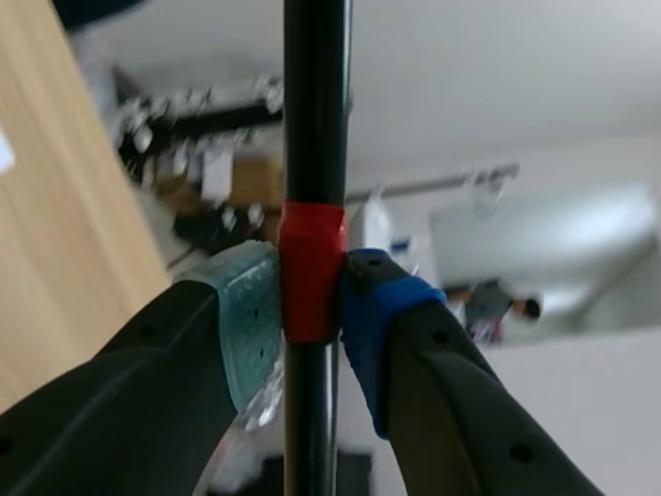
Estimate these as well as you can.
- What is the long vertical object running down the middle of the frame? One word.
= Rod
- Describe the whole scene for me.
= A two-finger gripper is closed on a dark, shiny rod around a red section, with one pale teal fingertip and one blue one. Behind it is a blurry, tilted view of a room with white walls and assorted clutter. A light wood surface fills part of the left side.
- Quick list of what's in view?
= Black rod with red band, gripper fingers, wooden surface, blurry room clutter
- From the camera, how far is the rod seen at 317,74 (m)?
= 0.1
